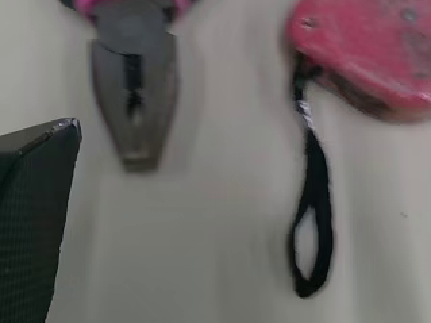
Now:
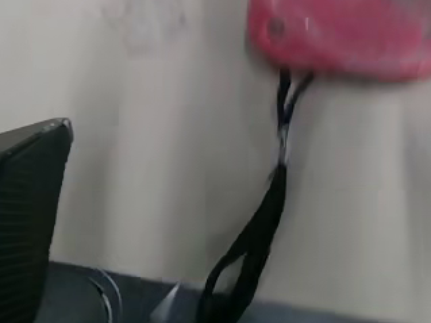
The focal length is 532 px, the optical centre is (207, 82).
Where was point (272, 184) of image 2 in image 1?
moved
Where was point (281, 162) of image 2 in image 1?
moved
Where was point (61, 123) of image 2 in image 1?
on the gripper
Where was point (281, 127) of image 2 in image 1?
moved
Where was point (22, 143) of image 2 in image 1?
on the gripper
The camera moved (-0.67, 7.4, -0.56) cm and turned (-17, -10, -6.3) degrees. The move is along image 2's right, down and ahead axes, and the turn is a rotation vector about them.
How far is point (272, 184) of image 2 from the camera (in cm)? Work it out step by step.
Match in image 1: it moved, so can't triangulate
Depth: about 13.1 cm
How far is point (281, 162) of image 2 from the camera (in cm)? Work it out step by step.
Match in image 1: it moved, so can't triangulate
Depth: about 13.3 cm
